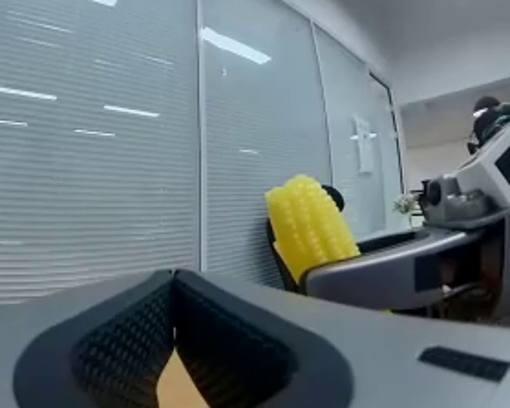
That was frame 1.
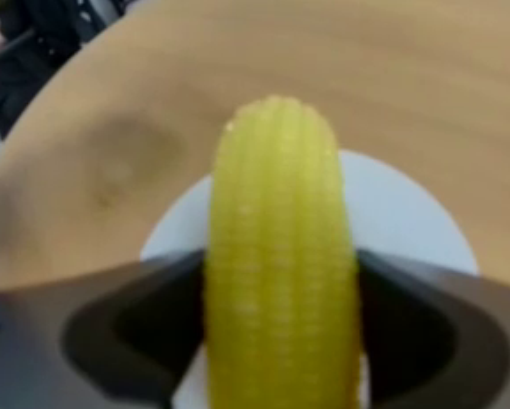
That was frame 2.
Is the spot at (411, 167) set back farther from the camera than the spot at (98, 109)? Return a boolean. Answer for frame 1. True
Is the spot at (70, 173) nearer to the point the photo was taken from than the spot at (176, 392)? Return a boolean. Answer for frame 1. False
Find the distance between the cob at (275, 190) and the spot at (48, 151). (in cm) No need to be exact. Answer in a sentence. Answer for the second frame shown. The distance of the cob at (275, 190) from the spot at (48, 151) is about 22 centimeters.
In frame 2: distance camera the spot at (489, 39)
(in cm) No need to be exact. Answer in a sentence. The distance between the lens and the spot at (489, 39) is 17 centimeters.
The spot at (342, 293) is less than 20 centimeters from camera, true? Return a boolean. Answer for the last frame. True
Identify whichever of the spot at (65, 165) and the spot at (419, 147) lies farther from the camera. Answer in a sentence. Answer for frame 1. Of the two, the spot at (65, 165) and the spot at (419, 147), the farther is the spot at (419, 147).
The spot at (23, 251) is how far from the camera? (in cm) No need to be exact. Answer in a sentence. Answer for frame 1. Judging by eye, the spot at (23, 251) is 60 centimeters from the camera.
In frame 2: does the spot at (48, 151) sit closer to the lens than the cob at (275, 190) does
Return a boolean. False
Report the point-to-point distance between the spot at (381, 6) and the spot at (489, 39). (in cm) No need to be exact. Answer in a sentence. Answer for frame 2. The spot at (381, 6) and the spot at (489, 39) sit about 12 centimeters from each other.
